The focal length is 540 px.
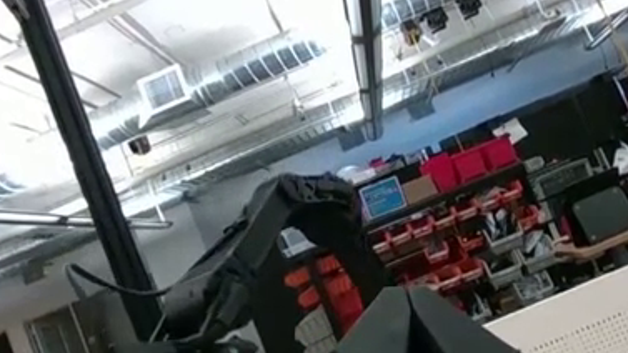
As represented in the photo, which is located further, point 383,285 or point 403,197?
point 403,197

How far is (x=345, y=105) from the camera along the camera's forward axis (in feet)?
16.44

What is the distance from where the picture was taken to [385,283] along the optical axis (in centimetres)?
71.3

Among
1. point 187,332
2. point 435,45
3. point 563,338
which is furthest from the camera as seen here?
point 435,45

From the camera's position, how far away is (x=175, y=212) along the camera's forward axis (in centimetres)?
517.9

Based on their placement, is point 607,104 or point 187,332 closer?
point 187,332

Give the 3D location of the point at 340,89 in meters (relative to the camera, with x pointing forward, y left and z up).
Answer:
(5.012, -0.253, 0.792)

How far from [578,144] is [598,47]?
98.8 cm

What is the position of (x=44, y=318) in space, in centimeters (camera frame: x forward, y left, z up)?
(502.1, 248.0, -132.0)

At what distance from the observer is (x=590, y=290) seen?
13.94 inches

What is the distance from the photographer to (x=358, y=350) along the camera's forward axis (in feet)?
0.24

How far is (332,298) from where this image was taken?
2.82 metres

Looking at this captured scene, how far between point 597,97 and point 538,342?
499.1cm

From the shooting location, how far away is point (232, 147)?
5.01 m

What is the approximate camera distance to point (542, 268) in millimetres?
2202

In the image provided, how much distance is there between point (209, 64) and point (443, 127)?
215.6 centimetres

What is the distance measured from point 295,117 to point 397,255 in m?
2.81

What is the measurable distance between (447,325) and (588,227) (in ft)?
7.83

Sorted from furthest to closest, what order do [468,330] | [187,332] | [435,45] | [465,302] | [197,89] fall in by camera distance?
[435,45]
[197,89]
[465,302]
[187,332]
[468,330]

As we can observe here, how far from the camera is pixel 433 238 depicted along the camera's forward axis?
7.811ft

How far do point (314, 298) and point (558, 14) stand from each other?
3.48 metres

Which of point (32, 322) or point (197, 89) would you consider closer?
point (197, 89)

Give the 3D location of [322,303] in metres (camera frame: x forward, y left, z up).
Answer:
(2.893, -0.048, -0.696)
